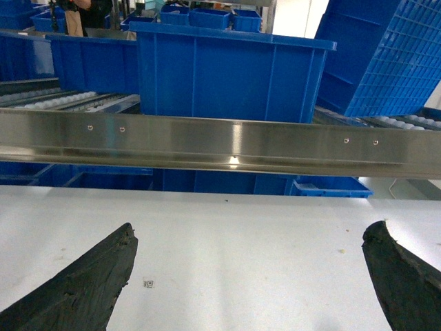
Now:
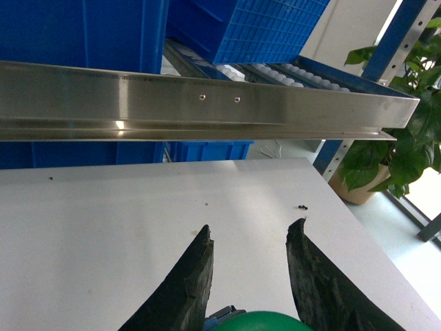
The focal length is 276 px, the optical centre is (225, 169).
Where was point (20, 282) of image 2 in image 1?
[220, 263]
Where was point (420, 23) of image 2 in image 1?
out of view
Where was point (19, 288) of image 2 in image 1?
[221, 267]
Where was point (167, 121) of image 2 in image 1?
[317, 159]
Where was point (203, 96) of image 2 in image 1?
[347, 140]
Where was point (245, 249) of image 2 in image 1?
hidden
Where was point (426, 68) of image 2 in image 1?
out of view
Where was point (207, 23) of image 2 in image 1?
[338, 86]
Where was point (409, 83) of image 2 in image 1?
out of view
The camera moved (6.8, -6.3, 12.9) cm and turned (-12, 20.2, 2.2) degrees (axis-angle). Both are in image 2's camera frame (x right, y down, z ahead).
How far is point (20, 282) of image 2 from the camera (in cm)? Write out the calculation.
Same point in image 1: (220, 263)
Lens distortion: small
Corrected for the turn = (220, 263) rotated by (12, -20.2, -2.2) degrees = (123, 208)
Parallax in x = 123 - 20 = 103 px
Pixels from centre = 123 - 225 = -102 px
Depth = (focal length * move right - pixels from centre * move ahead) / parallax = (276 * 6.8 - (-102) * 12.9) / 103 = (1876.8 - (-1315.8)) / 103 = 3192.6 / 103 = 31.0 cm
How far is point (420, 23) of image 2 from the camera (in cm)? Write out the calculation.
Same point in image 1: out of view, so can't triangulate
Depth by eye ~ 64.5 cm
